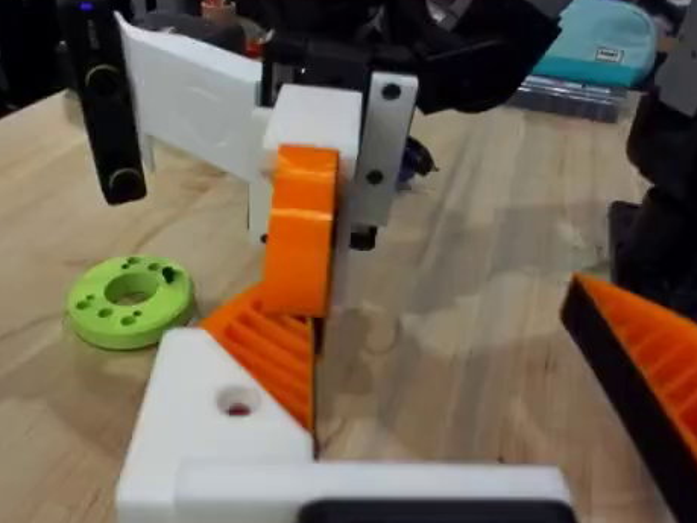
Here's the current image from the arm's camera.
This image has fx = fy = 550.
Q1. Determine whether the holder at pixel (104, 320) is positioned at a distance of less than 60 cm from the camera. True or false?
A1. true

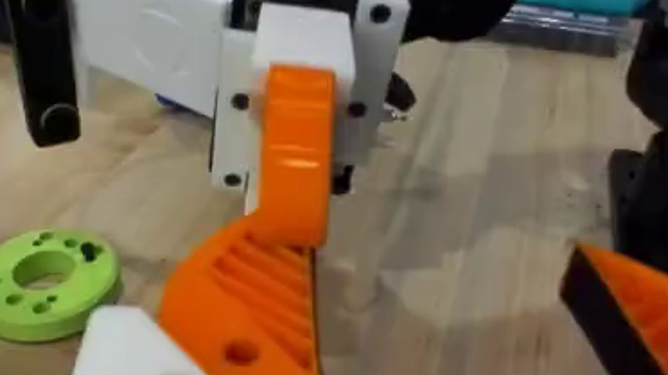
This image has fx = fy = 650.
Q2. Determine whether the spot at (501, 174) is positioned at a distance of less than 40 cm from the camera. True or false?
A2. false

